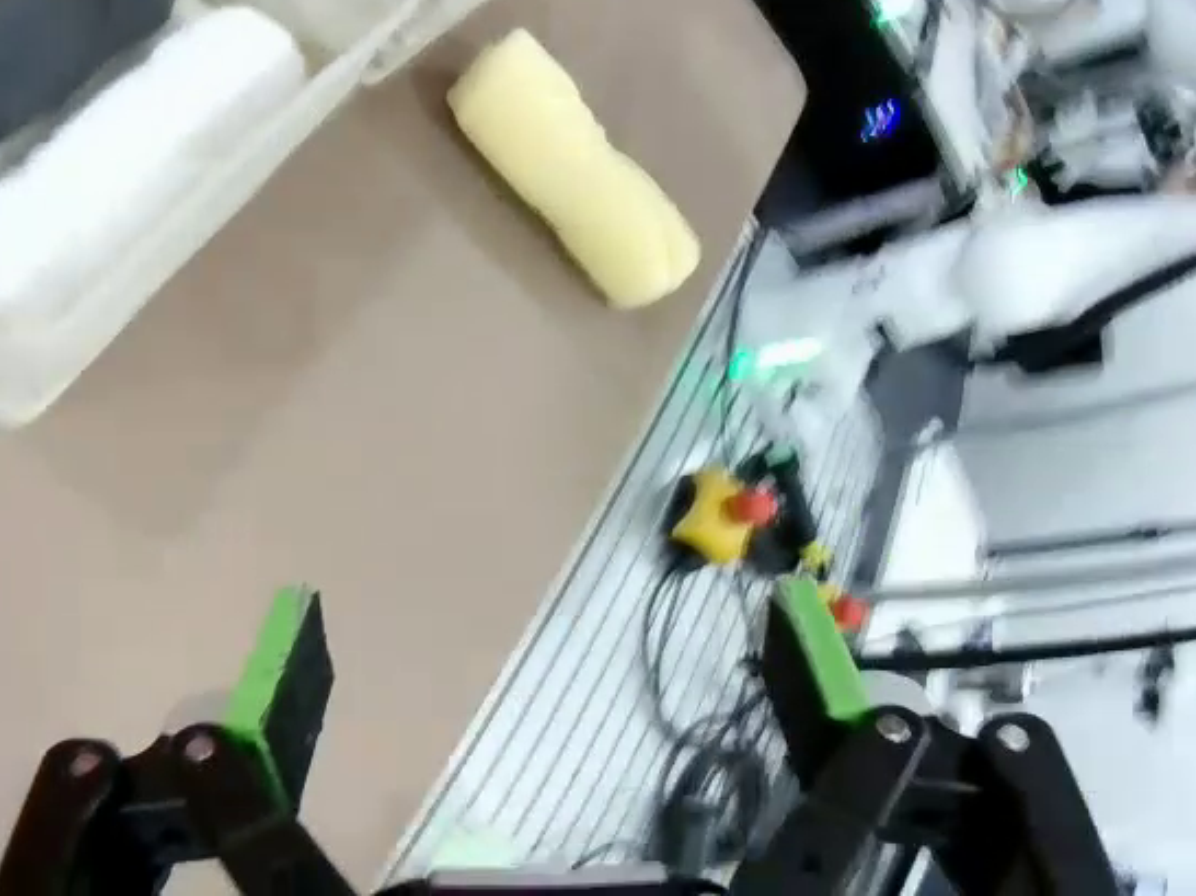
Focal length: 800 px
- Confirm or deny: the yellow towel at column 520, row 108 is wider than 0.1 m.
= No
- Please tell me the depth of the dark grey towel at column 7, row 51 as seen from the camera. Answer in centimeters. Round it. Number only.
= 28
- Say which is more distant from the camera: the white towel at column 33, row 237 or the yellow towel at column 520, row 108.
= yellow towel
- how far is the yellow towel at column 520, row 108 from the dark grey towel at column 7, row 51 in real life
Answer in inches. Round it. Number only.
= 12
